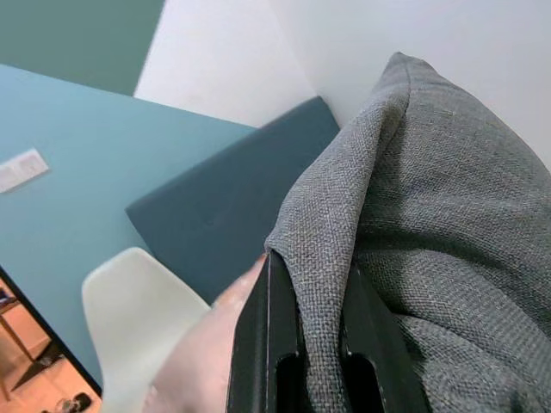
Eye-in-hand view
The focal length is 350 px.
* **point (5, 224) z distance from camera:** 945 mm
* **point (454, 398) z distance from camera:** 66 mm
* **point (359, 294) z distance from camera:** 76 mm
